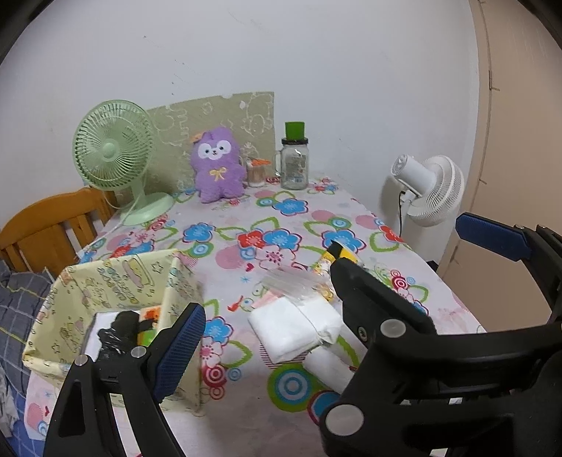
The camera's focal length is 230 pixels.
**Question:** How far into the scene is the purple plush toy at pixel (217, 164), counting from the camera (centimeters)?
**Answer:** 56.1cm

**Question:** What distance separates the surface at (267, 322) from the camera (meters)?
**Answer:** 0.230m

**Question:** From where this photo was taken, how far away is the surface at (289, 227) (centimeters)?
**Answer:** 45.7cm

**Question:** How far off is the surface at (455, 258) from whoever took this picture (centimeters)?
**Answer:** 106.7cm

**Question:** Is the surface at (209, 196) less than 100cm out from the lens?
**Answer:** Yes

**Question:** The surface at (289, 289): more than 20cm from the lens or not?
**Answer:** Yes

